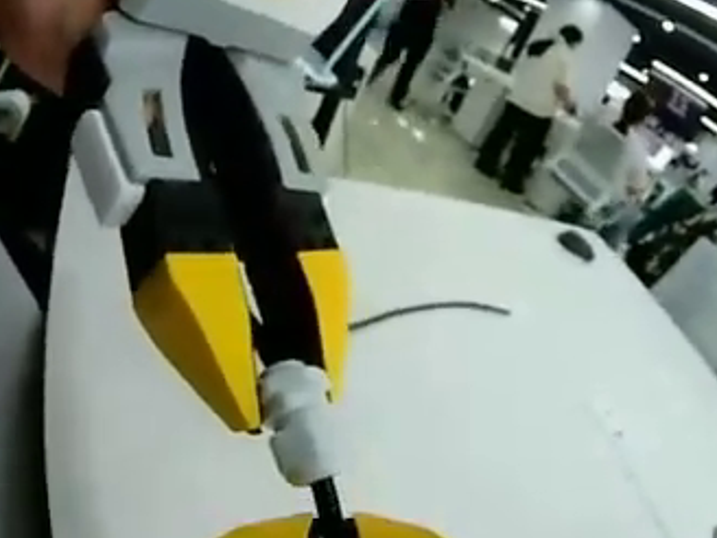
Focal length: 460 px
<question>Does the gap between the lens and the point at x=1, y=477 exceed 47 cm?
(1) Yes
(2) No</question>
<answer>2</answer>
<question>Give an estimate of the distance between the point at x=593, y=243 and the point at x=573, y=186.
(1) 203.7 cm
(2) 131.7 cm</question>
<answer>1</answer>
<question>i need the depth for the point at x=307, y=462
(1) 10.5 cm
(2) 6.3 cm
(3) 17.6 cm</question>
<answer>1</answer>
